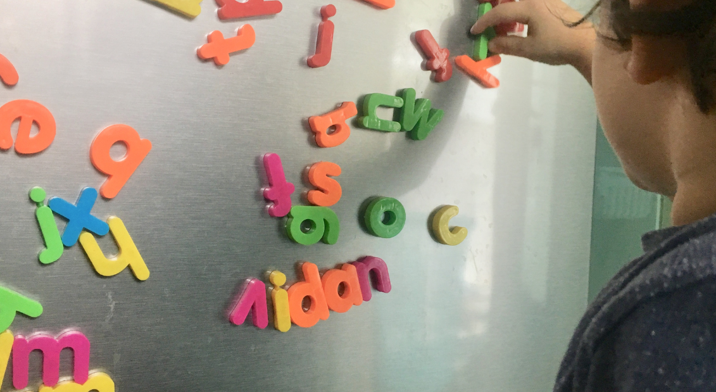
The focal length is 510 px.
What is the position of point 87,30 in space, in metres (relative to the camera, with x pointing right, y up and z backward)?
(-0.21, 0.13, -0.39)

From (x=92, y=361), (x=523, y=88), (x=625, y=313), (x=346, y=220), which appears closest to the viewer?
(x=625, y=313)

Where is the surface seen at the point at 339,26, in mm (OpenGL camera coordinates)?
(-17, 161, -487)

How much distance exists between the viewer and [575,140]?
665mm

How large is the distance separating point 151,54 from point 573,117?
20.2 inches

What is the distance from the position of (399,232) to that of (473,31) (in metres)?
0.24

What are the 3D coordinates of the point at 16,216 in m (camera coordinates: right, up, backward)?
(-0.25, -0.02, -0.38)

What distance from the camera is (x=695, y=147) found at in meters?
0.31

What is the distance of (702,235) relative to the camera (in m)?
0.28

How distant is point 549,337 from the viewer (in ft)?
2.14

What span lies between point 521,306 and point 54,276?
1.65ft

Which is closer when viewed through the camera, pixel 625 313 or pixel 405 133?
pixel 625 313

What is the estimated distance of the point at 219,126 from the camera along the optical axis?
44cm

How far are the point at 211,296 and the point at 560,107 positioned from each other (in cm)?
48

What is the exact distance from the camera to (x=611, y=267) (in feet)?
2.31

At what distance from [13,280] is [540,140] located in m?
0.56

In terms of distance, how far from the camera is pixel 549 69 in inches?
25.1

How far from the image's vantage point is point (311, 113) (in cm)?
48

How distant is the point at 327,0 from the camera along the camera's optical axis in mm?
478

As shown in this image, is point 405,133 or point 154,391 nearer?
point 154,391

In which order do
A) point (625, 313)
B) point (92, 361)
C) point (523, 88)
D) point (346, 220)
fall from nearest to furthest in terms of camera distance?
1. point (625, 313)
2. point (92, 361)
3. point (346, 220)
4. point (523, 88)

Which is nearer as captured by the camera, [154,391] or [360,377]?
[154,391]

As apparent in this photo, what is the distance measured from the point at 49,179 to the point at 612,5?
420 mm
